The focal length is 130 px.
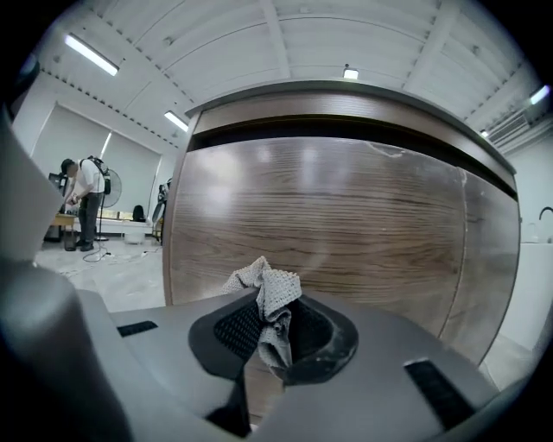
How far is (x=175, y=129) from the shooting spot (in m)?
2.448

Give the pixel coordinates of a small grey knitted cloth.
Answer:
[270, 305]
